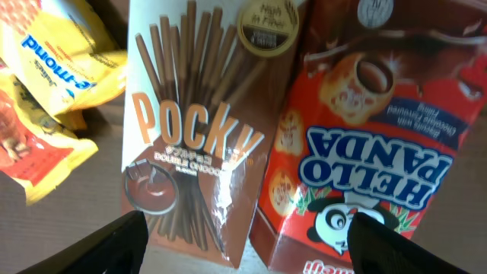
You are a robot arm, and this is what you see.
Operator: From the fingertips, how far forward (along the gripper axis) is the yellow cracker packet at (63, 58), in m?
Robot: 0.051 m.
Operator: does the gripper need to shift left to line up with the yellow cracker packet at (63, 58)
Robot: Yes.
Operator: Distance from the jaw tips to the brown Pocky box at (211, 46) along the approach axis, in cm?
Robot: 4.0 cm.
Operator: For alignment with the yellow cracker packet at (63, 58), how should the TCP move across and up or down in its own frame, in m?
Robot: 0.086 m left and 0.055 m up.
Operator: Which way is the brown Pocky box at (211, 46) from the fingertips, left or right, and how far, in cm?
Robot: 1.3 cm left.
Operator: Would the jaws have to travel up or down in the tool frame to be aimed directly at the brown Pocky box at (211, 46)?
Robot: Up.
